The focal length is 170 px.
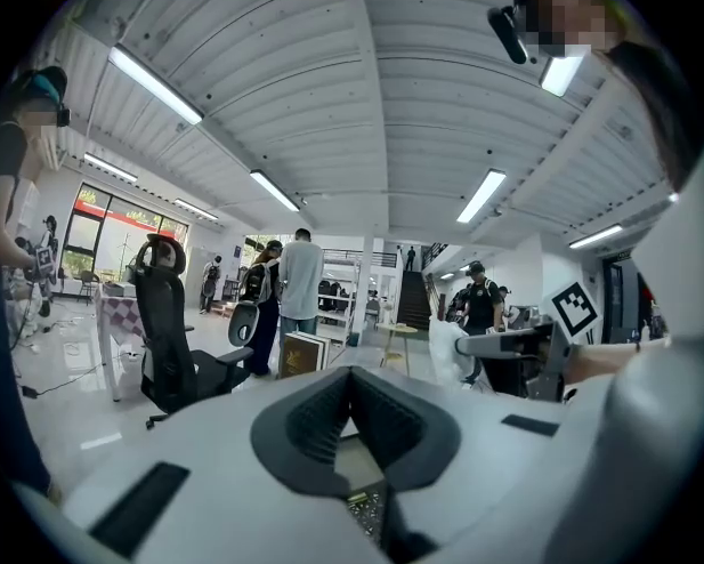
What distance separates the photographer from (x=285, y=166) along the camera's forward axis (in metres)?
2.234

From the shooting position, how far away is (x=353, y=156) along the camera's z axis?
6.597ft

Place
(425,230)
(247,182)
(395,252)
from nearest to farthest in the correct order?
(247,182)
(425,230)
(395,252)

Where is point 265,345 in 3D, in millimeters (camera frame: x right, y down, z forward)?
(-925, 680, 1657)

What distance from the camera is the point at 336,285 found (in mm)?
4188

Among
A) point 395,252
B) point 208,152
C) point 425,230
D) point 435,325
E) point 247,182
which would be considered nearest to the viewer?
point 435,325

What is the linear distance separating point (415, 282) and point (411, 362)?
2.374m

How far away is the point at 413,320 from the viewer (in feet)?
14.324

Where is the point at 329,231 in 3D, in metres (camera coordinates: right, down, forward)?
(-0.581, -1.302, 4.268)

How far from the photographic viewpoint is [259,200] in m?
3.209

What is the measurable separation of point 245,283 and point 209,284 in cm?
370.2

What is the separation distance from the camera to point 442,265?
447.7 cm

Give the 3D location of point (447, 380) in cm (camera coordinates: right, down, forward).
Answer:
(13.2, 13.5, 19.9)

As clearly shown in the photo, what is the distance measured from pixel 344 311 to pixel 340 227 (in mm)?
2067

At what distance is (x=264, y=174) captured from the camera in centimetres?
198.7

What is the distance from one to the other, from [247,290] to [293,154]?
6.325 feet

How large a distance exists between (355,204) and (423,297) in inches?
117.73

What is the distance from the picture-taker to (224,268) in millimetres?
4569

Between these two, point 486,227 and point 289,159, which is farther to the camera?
point 486,227

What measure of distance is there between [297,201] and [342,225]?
1310mm

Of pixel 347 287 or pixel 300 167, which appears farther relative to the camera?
pixel 347 287

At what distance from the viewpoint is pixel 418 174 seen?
7.031 feet

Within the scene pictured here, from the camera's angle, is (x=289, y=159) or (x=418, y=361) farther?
(x=418, y=361)
